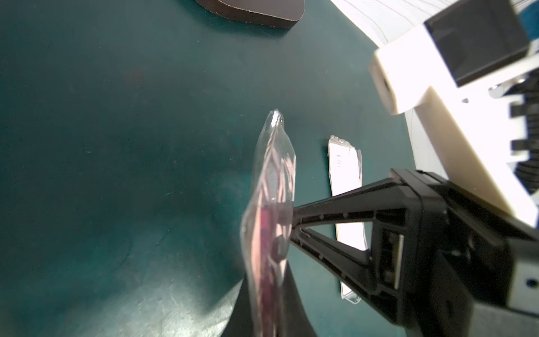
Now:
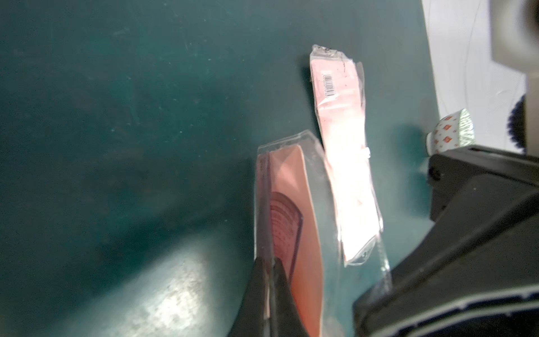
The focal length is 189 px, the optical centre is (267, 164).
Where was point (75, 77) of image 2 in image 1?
[223, 131]
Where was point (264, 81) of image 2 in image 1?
[301, 150]
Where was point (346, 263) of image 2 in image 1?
[343, 295]
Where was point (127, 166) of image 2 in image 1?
[233, 178]
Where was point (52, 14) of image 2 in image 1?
[222, 103]
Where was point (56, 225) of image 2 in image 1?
[201, 198]
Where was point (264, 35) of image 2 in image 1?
[305, 125]
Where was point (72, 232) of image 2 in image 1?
[205, 204]
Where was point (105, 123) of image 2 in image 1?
[229, 154]
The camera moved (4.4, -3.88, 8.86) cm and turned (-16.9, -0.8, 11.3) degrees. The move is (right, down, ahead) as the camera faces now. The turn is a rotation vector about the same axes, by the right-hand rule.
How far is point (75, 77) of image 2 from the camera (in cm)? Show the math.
Same point in image 1: (223, 131)
Lens distortion: small, but non-square pixels can throw off triangulation
Depth by eye ~ 9.6 cm
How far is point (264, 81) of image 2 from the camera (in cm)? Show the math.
Same point in image 1: (301, 150)
Lens distortion: small, but non-square pixels can throw off triangulation
Depth by eye ~ 16.3 cm
